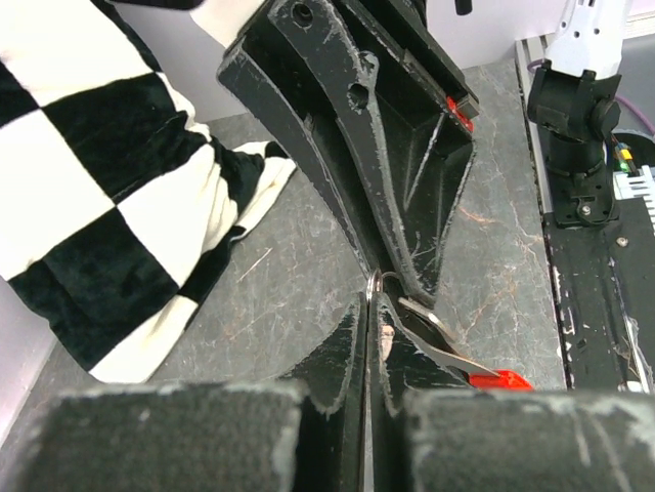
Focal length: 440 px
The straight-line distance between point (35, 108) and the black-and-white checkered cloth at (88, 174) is 87 mm.
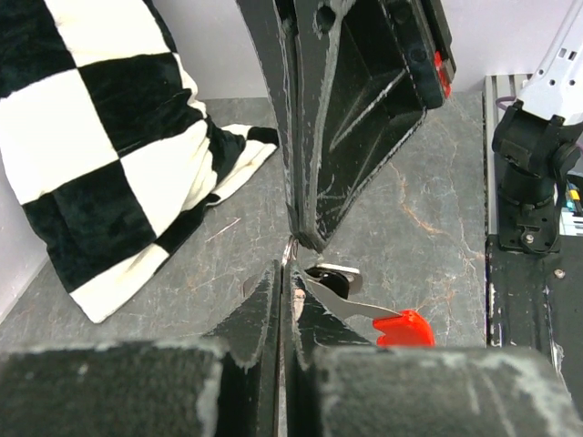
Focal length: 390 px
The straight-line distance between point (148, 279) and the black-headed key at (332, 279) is 508 mm.
